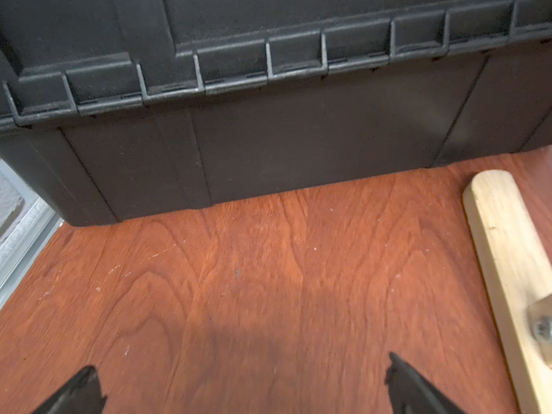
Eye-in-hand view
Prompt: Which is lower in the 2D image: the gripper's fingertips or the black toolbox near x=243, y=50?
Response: The gripper's fingertips.

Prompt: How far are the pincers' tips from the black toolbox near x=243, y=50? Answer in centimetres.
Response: 12.1 cm.

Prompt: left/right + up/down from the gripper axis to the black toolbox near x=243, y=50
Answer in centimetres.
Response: Left 0.2 cm and up 8.7 cm.

